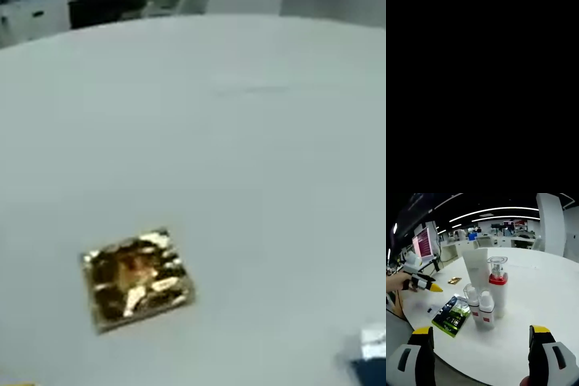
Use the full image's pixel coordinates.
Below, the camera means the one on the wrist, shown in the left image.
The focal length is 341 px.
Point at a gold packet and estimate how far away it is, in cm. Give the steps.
Position in the image: (138, 281)
Opposite edges: (89, 294), (183, 262)
Size in the image = √((183 - 89)² + (294 - 262)²) = 99 px
Physical size ≈ 6.5 cm
Distance = focal length · physical size / size in the image = 341 · 6.5 / 99 = 22.4 cm
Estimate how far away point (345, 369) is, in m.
0.173
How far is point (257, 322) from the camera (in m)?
0.194
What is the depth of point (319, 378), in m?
0.169
